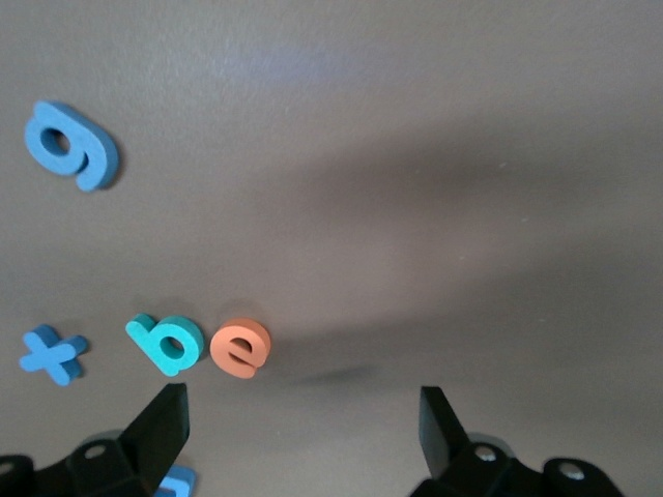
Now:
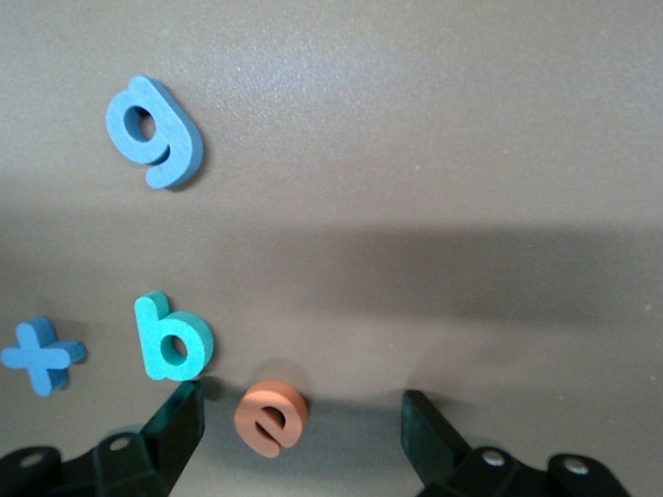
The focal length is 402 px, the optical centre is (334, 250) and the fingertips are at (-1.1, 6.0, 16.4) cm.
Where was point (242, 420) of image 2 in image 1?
[218, 354]
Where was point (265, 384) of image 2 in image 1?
[229, 322]
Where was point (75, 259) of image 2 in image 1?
[49, 270]
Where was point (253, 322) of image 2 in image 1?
[205, 276]
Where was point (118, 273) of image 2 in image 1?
[88, 270]
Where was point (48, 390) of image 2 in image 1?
[67, 380]
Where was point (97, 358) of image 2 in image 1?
[99, 344]
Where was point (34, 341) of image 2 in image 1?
[41, 344]
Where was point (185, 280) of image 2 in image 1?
[142, 257]
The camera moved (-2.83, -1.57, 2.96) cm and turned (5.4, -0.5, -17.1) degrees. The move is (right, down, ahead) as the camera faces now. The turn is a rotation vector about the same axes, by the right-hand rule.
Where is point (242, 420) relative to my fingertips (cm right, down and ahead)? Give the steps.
Match in image 1: (218, 354)
Lens distortion: small
Corrected for the turn = (218, 354) rotated by (-5.4, 0.5, 17.1) degrees = (187, 355)
Shift in y = 355 − 420 = -65 px
Pixels from centre = 355 − 250 = 105 px
Depth = (focal length × move down − pixels from centre × move ahead) / shift = (402 × (-1.57) − 105 × 2.96) / (-65) = (-631.14 − 310.8) / (-65) = -941.94 / (-65) = 14.5 cm
Right of the camera = (x − centre x) × depth / focal length = (242 − 334) × 14.5 / 402 = -3.3 cm
Down from the camera = (y − centre y) × depth / focal length = (420 − 250) × 14.5 / 402 = 6.1 cm
Offset = (right, down, depth) − fingertips = (-3.3, 6.1, 14.5) − (-1.1, 6.0, 16.4) = (-2.2, 0.1, -1.9) cm
Would the fingertips close on that exact spot? maybe
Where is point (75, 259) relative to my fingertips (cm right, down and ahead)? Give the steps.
Match in image 1: (49, 270)
Lens distortion: small
Corrected for the turn = (49, 270) rotated by (-5.4, 0.5, 17.1) degrees = (56, 223)
Shift in y = 223 − 259 = -36 px
Pixels from centre = 223 − 250 = -27 px
Depth = (focal length × move down − pixels from centre × move ahead) / shift = (402 × (-1.57) − (-27) × 2.96) / (-36) = (-631.14 − (-79.92)) / (-36) = -551.22 / (-36) = 15.3 cm
Right of the camera ≈ -10.0 cm
Down from the camera ≈ 0.4 cm
Offset = (right, down, depth) − fingertips = (-10.0, 0.4, 15.3) − (-1.1, 6.0, 16.4) = (-8.9, -5.6, -1.1) cm
Would the fingertips close on that exact spot? no
